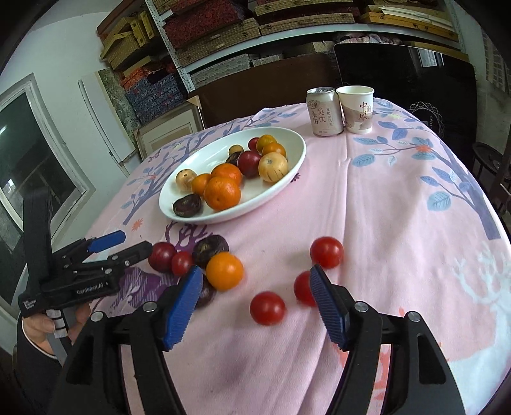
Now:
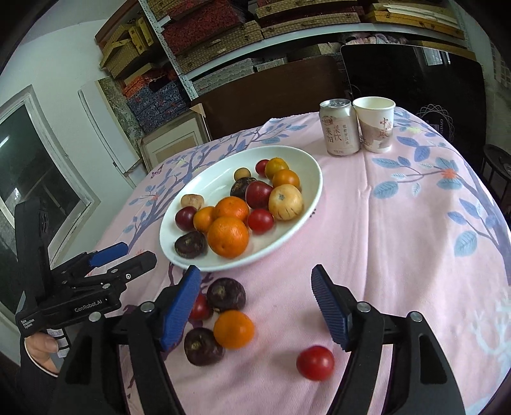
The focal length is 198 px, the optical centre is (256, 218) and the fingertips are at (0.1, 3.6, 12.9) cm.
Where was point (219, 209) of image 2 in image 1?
[215, 172]
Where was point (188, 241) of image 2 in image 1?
[186, 202]
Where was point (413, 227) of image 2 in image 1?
[388, 188]
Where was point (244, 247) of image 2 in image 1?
[236, 200]
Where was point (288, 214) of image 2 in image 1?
[276, 175]
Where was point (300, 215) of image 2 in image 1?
[286, 175]
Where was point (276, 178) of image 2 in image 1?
[265, 149]
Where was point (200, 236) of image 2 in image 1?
[197, 197]
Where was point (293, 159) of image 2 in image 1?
[281, 136]
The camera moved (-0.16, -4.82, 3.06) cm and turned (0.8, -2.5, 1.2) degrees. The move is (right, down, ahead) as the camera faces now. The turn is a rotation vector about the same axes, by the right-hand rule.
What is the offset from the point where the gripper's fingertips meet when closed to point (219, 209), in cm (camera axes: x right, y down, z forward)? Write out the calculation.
Same point in image 1: (215, 172)
Lens distortion: small
With the camera's turn undone = (215, 172) rotated by (-0.8, 2.5, -1.2) degrees = (223, 176)
Disparity in y = 176 - 209 = -33 px
Pixels from centre = 176 - 218 = -42 px
Depth = (focal length · move down - pixels from centre · move ahead) / disparity = (198 · (-4.82) - (-42) · 3.06) / (-33) = (-954.36 - (-128.52)) / (-33) = -825.84 / (-33) = 25.0 cm
Right of the camera = (x - centre x) · depth / focal length = (219 - 256) · 25.0 / 198 = -4.7 cm
Down from the camera = (y - centre y) · depth / focal length = (209 - 218) · 25.0 / 198 = -1.1 cm
Offset = (right, down, depth) - fingertips = (-4.7, -1.1, 25.0) - (0.1, 3.6, 12.9) = (-4.8, -4.7, 12.1) cm
Between the fingers? no
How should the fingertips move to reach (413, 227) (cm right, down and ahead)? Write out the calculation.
Same point in image 1: (388, 188)
Lens distortion: too large to triangulate
Estimated depth ≈ 16.6 cm
Right of the camera ≈ 17.2 cm
Down from the camera ≈ 1.1 cm
Offset = (right, down, depth) - fingertips = (17.2, 1.1, 16.6) - (0.1, 3.6, 12.9) = (17.1, -2.5, 3.7) cm
Between the fingers? no
